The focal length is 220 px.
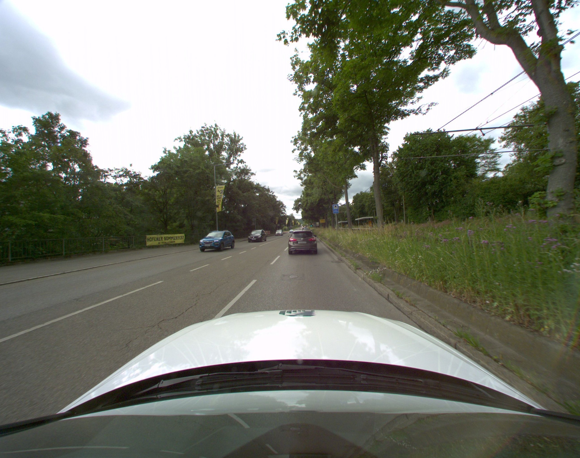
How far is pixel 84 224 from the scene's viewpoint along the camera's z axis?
17.7m

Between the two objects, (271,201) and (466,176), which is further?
(271,201)

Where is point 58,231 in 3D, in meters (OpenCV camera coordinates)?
(-17.59, 0.27, 16.22)

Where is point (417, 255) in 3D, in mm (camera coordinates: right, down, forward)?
(2623, 592, 4604)

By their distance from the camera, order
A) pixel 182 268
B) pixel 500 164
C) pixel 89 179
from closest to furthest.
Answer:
pixel 182 268, pixel 89 179, pixel 500 164

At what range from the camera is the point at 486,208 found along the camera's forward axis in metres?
3.49

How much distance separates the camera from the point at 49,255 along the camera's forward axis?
1275 cm

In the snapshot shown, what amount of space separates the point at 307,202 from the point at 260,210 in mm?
17121

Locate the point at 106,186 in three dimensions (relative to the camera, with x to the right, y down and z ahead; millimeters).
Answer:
(-17647, -3848, 20458)

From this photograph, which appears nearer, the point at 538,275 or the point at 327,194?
the point at 538,275

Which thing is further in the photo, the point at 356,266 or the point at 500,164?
the point at 500,164

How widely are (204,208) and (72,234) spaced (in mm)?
14943

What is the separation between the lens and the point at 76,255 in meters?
13.9

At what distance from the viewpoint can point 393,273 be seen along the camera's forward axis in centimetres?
543

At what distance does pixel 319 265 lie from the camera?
922 centimetres

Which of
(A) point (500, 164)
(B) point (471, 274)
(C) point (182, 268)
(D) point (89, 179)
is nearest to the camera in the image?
(B) point (471, 274)

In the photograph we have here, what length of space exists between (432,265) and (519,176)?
2151 cm

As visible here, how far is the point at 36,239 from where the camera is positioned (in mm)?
12315

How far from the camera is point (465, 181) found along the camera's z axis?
26.3 m

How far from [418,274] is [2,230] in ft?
59.4

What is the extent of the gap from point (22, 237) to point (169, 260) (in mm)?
8474

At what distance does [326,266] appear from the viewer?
887 centimetres

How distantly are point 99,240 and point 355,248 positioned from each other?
20315mm
